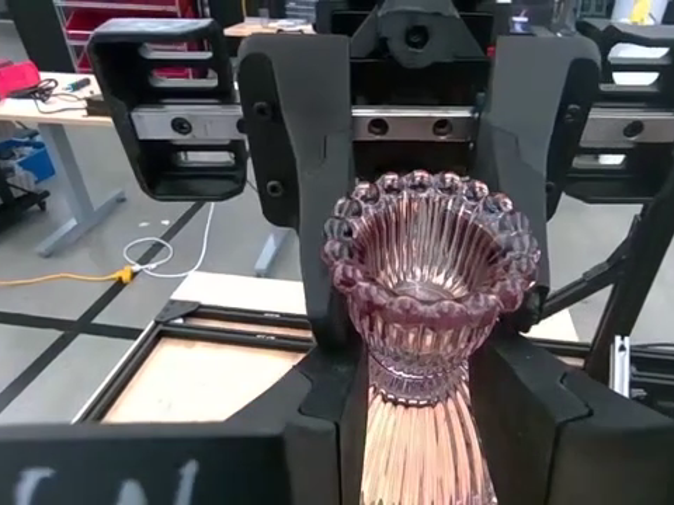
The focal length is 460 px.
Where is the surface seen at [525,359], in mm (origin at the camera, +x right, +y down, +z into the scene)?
(32, 18, 74)

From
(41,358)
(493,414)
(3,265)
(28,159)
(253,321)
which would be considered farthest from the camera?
(28,159)

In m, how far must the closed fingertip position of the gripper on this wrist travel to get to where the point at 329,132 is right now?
0.055

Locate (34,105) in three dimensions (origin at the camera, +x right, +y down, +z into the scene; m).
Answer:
(-1.311, -0.639, 2.099)

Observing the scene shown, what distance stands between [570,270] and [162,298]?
207.1cm

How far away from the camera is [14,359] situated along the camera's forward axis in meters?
1.902

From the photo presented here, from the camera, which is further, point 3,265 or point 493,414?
point 3,265

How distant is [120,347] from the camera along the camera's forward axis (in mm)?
1946

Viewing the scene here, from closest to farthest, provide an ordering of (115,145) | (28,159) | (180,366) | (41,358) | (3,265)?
(180,366) → (41,358) → (3,265) → (28,159) → (115,145)

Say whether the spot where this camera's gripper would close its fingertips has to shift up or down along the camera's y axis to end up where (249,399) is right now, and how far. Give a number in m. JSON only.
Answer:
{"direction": "down", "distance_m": 0.199}

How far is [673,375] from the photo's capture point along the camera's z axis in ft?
2.165

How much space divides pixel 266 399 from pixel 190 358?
74.6 cm

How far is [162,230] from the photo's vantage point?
8.866 feet

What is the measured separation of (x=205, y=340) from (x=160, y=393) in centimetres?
11.6

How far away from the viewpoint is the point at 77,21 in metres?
4.243

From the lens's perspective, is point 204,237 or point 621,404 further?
point 204,237

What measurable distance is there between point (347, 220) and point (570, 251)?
8.980 feet

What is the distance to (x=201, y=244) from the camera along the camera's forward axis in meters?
2.573

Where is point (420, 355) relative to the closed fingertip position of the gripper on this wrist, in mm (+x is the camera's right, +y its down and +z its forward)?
(-4, 0, -22)

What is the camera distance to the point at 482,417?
8.7cm

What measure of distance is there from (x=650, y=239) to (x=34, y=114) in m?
2.303

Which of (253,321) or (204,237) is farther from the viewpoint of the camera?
(204,237)

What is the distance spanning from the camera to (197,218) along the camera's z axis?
280.6 cm

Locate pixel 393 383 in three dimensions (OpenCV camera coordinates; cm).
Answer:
(1.3, 2.9, 9.8)

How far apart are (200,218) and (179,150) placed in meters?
2.763

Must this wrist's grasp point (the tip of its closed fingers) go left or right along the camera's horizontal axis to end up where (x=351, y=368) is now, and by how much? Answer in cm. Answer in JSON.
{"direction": "left", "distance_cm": 1.8}

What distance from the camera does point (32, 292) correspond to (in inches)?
88.43
